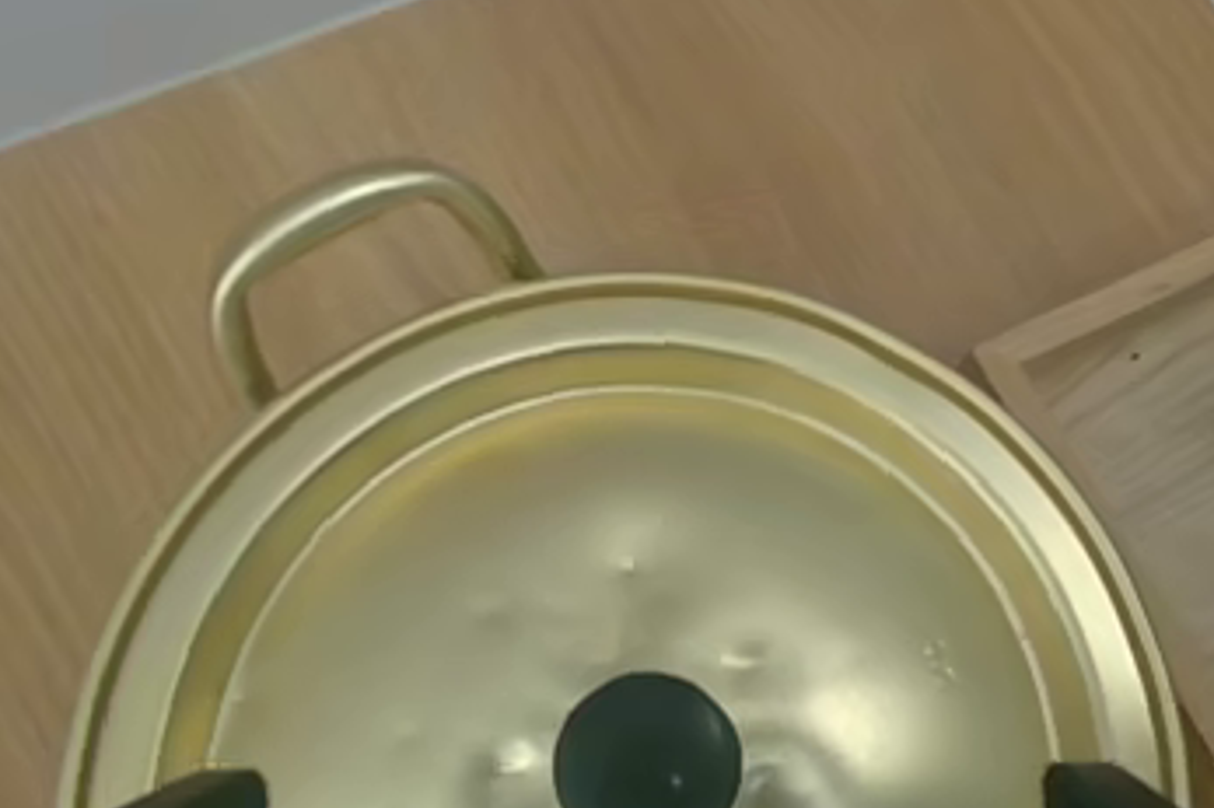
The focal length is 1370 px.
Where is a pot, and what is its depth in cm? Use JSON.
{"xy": [648, 631], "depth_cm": 21.7}
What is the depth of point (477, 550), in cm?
22.2
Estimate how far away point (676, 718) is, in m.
0.186
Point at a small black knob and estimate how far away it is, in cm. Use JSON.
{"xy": [648, 764], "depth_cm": 18.4}
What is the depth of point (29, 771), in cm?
26.9
